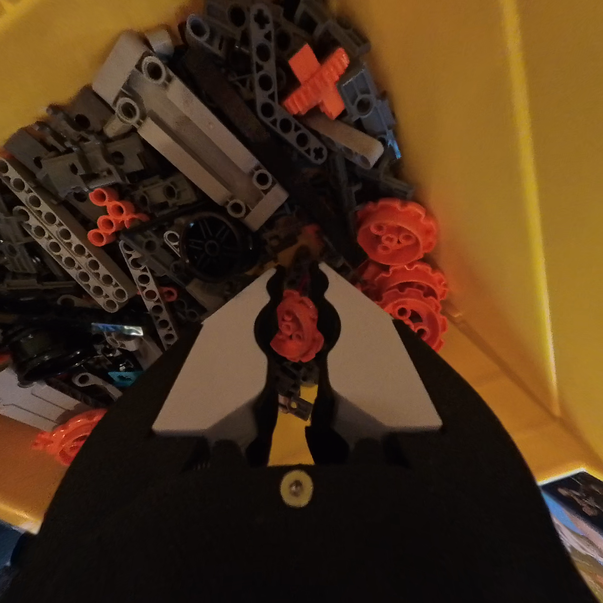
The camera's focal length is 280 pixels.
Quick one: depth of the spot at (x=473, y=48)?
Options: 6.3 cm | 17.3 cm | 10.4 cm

6.3 cm

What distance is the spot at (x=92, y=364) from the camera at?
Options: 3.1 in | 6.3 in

6.3 in

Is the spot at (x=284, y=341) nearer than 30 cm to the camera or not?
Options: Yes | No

Yes

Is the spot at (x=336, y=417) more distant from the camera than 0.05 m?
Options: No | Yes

Yes

